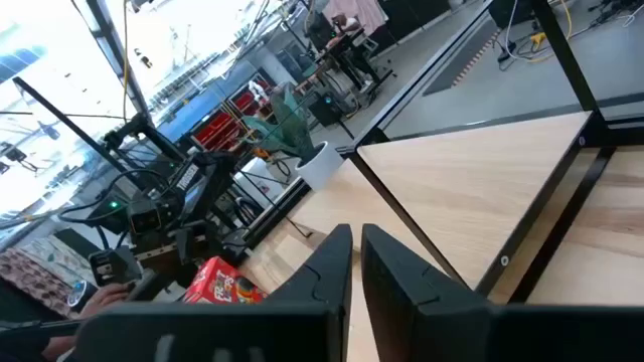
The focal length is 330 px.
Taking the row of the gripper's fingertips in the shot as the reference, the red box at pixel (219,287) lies below it.
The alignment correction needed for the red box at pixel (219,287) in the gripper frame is 0.138 meters left and 0.203 meters down.
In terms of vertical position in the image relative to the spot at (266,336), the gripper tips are further up.
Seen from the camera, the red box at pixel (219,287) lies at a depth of 0.397 meters.
